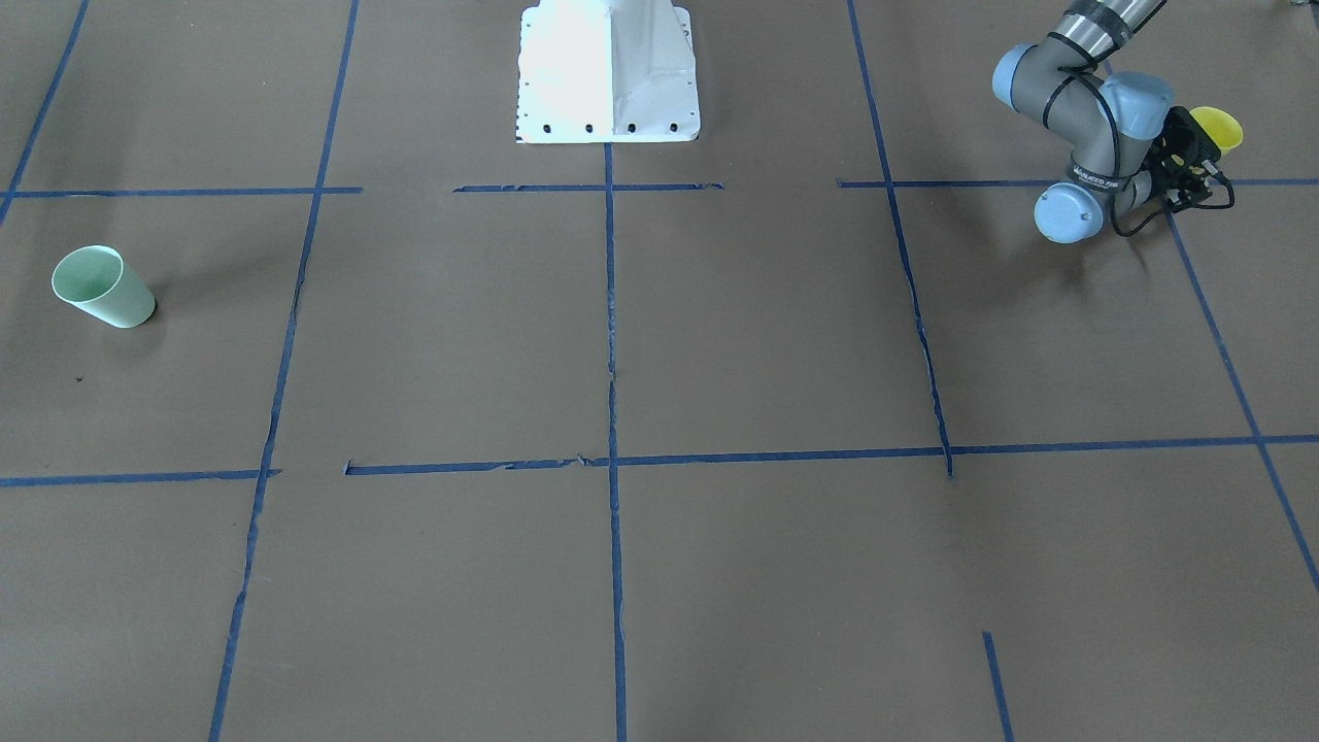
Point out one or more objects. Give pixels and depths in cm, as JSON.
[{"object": "green plastic cup", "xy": [95, 279], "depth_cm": 85.0}]
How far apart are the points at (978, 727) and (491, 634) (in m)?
0.513
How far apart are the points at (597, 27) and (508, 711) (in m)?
0.824
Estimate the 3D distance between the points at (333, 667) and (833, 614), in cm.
52.9
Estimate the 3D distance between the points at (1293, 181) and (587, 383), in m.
1.098
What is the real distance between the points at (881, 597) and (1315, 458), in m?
0.594
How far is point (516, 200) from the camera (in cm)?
97.4
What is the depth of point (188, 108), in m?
1.016
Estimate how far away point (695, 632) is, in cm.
76.0
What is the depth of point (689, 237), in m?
0.969
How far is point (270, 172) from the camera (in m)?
0.980
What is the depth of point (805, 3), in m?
1.172
